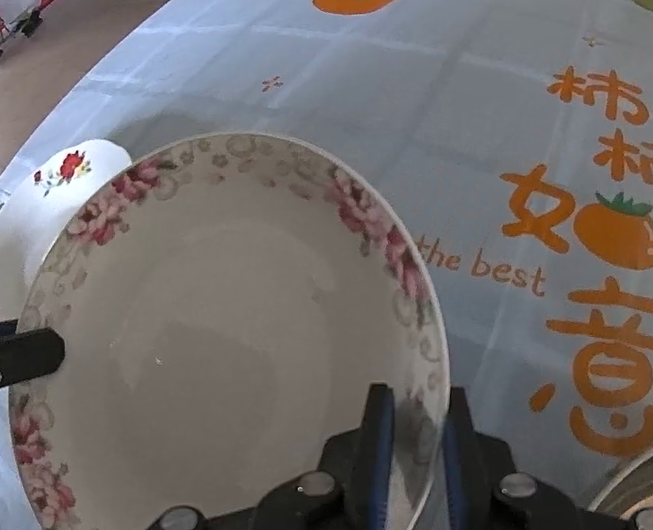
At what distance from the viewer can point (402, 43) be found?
33.8cm

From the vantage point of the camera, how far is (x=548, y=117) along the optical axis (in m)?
0.267

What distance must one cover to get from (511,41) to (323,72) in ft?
0.525

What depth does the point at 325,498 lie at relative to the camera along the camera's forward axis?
0.071m

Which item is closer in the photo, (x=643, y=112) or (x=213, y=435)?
(x=213, y=435)

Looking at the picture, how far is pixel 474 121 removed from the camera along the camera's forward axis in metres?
0.276

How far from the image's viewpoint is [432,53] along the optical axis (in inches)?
12.75

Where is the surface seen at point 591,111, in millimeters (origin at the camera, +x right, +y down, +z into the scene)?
(184, -115, 264)

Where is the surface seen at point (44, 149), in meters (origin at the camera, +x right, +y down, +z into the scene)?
(-0.301, -0.121, 0.388)

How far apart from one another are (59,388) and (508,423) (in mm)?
201

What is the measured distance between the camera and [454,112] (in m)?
0.284

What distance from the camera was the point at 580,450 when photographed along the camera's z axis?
0.540 feet

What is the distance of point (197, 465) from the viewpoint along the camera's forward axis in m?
0.148

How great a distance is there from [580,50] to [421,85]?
0.498 feet

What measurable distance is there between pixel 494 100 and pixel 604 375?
20.2 cm

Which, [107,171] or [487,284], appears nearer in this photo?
[487,284]

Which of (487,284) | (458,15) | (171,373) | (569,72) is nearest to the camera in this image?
(171,373)

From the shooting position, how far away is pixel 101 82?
426mm

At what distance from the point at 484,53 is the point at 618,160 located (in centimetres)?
14.2

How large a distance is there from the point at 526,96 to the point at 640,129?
3.46 inches

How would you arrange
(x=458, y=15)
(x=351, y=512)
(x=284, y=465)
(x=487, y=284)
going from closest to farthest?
(x=351, y=512)
(x=284, y=465)
(x=487, y=284)
(x=458, y=15)

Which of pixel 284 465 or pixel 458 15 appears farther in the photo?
pixel 458 15

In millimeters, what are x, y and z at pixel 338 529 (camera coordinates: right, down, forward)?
(0, 46, 68)
